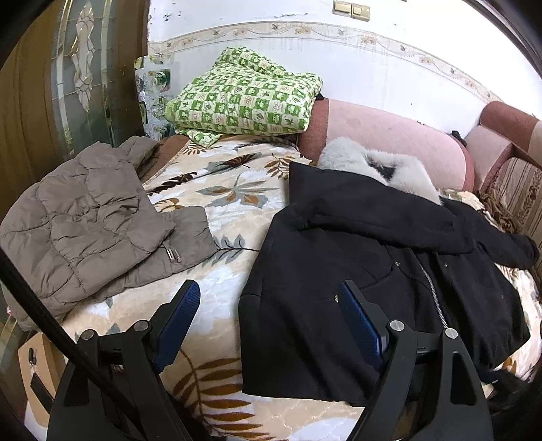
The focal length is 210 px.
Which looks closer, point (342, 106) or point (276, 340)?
point (276, 340)

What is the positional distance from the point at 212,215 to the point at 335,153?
0.352 meters

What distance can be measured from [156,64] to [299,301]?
1.113 meters

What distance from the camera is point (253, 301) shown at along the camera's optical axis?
8.29 inches

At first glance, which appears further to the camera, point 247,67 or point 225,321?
point 247,67

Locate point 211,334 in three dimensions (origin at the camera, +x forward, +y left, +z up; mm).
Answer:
(210, 67, -124)

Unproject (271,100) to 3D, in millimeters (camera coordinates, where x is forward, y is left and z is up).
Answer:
(552, -6, 382)

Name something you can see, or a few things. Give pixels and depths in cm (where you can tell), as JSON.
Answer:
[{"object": "grey-brown quilted jacket", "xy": [84, 223]}, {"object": "pink bolster", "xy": [400, 139], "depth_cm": 59.8}, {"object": "floral blanket", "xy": [233, 206], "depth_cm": 40.4}]

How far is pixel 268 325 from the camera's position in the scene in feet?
0.625

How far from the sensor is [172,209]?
36.6 centimetres

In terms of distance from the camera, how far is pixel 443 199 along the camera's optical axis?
0.453 m

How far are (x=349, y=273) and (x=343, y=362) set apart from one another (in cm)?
11.8

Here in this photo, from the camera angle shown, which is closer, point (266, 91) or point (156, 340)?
point (156, 340)

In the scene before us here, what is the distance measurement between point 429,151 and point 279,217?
704 mm

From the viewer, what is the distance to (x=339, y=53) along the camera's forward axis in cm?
65.6

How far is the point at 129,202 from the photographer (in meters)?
0.295

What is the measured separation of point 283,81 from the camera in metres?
0.575

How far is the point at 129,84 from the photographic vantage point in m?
0.684
